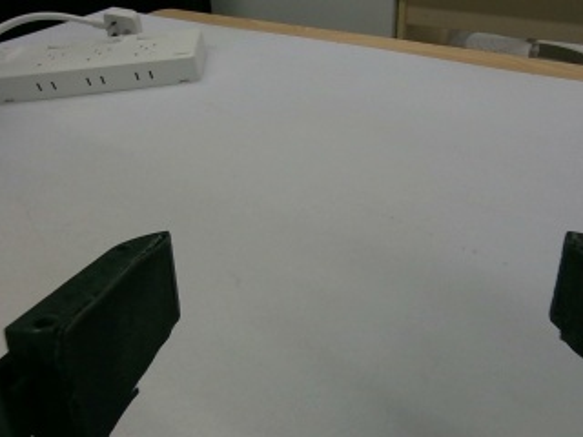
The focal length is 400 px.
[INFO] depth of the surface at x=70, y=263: 21.8 centimetres
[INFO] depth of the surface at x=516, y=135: 26.1 centimetres
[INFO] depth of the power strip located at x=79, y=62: 38.3 centimetres
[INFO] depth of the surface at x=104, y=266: 7.8 centimetres
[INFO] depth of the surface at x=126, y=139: 31.4 centimetres
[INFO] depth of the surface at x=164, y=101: 35.8 centimetres
